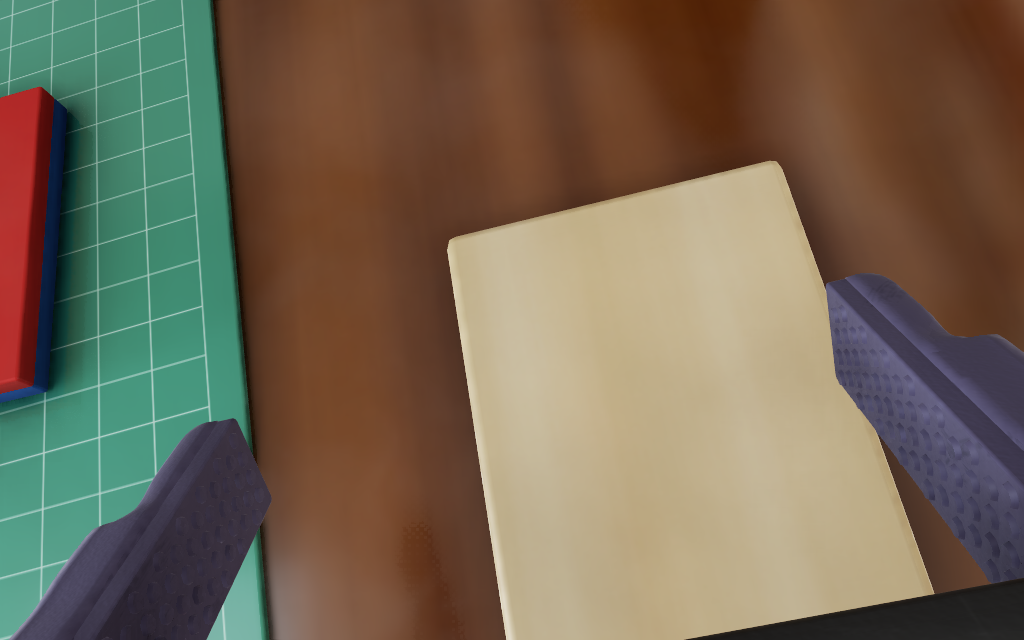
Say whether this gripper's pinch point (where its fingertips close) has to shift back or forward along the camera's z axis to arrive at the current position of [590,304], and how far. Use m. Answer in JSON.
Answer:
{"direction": "forward", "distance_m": 0.049}

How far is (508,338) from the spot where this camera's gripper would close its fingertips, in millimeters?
51

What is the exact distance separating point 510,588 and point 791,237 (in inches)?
4.21

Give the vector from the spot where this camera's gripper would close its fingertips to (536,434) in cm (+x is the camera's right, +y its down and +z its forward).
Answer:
(0.2, 1.3, 3.9)

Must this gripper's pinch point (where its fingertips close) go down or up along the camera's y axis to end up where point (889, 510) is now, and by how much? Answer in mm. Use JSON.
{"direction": "down", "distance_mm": 26}

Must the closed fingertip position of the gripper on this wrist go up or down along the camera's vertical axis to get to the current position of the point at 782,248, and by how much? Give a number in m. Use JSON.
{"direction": "up", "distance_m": 0.032}

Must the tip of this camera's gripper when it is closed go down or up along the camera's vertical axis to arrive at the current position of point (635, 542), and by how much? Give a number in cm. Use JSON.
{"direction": "down", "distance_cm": 3.5}

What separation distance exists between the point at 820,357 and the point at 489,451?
80 mm

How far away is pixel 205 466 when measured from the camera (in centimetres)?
13.9

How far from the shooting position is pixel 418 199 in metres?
0.243

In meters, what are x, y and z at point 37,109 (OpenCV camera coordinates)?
(-0.155, -0.069, 0.263)

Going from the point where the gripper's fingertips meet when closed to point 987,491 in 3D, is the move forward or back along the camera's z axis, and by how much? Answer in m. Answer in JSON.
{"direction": "back", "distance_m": 0.059}

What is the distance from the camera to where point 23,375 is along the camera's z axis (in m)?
0.228

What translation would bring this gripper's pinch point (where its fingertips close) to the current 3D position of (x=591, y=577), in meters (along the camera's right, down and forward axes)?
(0.014, 0.042, 0.025)

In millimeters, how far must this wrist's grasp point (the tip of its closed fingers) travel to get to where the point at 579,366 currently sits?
45

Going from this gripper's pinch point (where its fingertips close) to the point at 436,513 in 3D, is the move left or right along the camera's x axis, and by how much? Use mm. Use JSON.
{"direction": "left", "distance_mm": 23}

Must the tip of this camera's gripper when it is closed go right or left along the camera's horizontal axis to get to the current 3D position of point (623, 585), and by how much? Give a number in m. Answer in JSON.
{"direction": "right", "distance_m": 0.021}

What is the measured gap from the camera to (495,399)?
196 mm

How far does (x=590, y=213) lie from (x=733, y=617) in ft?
0.336

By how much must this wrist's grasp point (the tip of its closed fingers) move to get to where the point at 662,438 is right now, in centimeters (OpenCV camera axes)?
(3.1, 1.3, 3.3)
